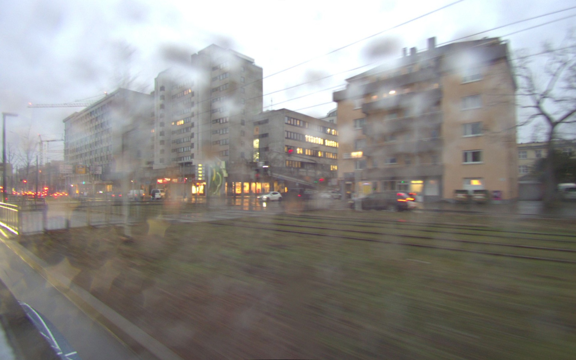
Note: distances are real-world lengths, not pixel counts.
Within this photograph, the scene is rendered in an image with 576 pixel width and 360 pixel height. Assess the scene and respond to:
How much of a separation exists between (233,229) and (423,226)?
760 cm

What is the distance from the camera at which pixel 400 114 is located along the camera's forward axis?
36.9m

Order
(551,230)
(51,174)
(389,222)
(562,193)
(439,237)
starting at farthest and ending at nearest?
(51,174)
(562,193)
(389,222)
(551,230)
(439,237)

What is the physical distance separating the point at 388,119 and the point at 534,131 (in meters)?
14.7

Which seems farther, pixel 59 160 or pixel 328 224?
pixel 59 160

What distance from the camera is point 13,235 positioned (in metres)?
9.32

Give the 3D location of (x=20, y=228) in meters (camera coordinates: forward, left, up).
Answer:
(9.17, 8.07, -1.46)

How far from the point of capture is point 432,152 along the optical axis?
113ft

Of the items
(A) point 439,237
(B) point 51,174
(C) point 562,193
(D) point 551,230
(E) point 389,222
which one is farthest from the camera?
(B) point 51,174

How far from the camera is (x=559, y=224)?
12063mm

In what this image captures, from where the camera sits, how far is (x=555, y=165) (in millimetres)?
27903

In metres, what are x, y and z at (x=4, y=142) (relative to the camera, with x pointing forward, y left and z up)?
(12.58, 11.75, 1.48)

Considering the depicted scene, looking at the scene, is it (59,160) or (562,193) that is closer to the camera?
(562,193)

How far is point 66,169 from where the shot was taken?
6533cm

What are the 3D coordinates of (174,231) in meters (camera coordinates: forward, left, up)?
(11.08, 4.03, -1.89)

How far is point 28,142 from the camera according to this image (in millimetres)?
22887

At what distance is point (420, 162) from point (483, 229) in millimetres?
26274

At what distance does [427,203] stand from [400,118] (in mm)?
10499

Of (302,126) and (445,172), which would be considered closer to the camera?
(445,172)

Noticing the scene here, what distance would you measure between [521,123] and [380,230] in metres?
22.0

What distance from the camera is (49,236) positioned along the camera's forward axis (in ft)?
30.9

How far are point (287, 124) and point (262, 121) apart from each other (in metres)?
7.50

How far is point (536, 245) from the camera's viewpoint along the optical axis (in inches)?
299
